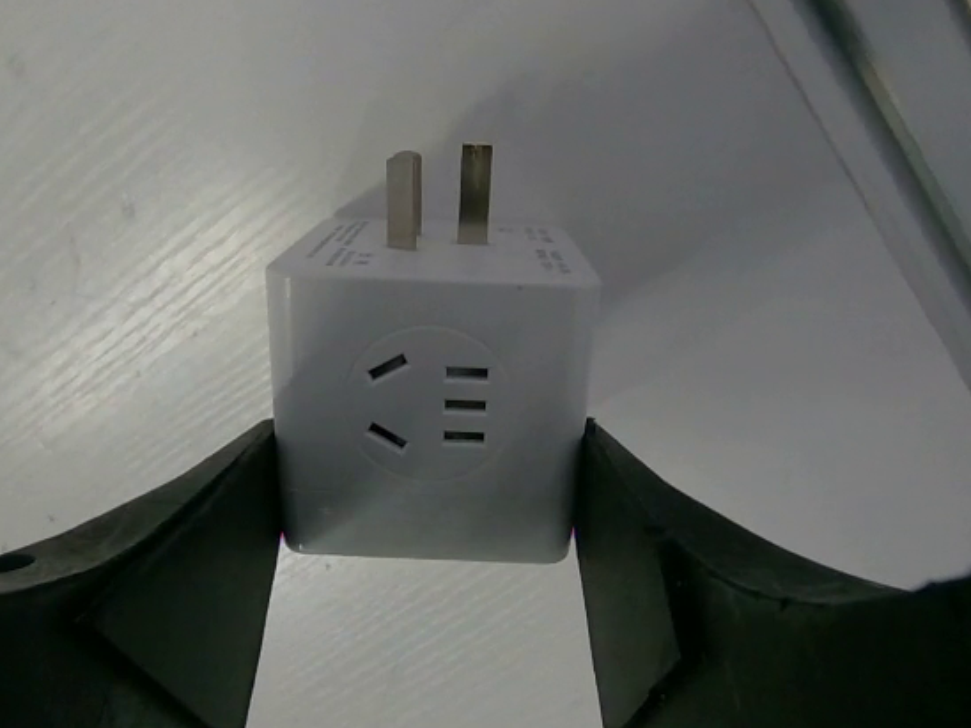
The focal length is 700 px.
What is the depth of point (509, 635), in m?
0.22
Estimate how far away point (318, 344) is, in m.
0.12
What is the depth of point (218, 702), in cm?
10.5
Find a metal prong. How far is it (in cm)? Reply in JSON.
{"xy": [477, 154], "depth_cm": 14.4}
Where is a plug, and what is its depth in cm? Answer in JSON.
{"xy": [433, 346], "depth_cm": 12.3}
